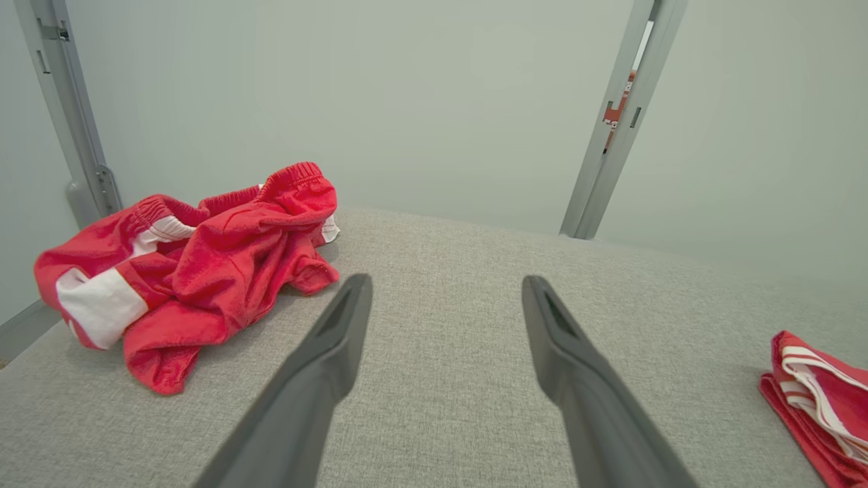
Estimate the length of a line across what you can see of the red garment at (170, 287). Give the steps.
Real size: about 20.3 cm
Opposite edges: (80, 340), (334, 193)
Size in pixels = sqrt((334 - 80)^2 + (340 - 193)^2) = 293 px
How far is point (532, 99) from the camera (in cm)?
65.5
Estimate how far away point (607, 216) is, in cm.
75.6
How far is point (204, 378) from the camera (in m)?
0.226
